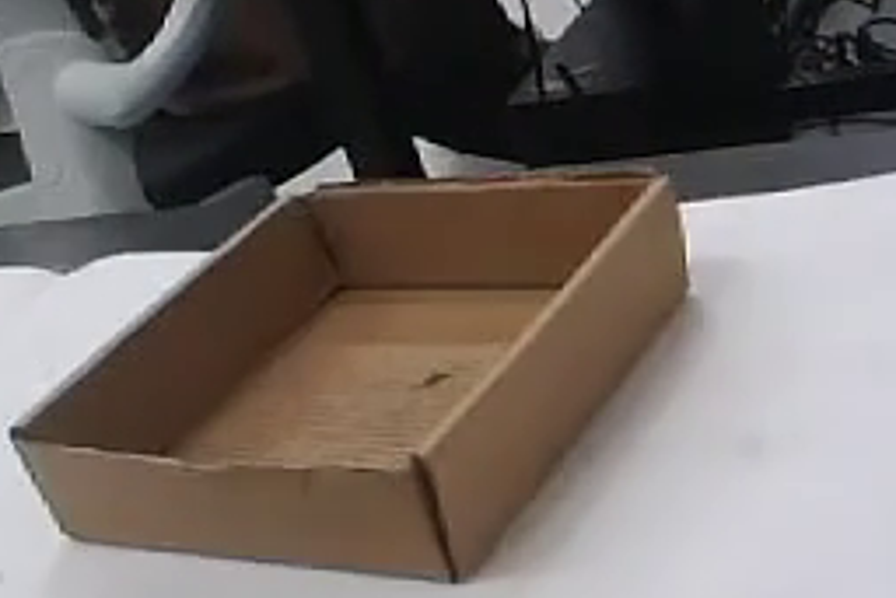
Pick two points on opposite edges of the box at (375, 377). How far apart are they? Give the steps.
Real span ≈ 16.6 cm
Edges: (75, 377), (624, 377)
Span in pixels = 624 − 75 = 549 px
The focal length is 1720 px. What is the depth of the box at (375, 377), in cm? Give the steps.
Depth = focal length × real span ÷ span in pixels = 1720 × 16.6 ÷ 549 = 52.0 cm
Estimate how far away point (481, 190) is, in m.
0.564
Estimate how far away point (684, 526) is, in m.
0.446
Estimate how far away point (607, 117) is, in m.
1.826
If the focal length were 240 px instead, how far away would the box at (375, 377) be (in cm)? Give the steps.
Depth = focal length × real span ÷ span in pixels = 240 × 16.6 ÷ 549 = 7.3 cm
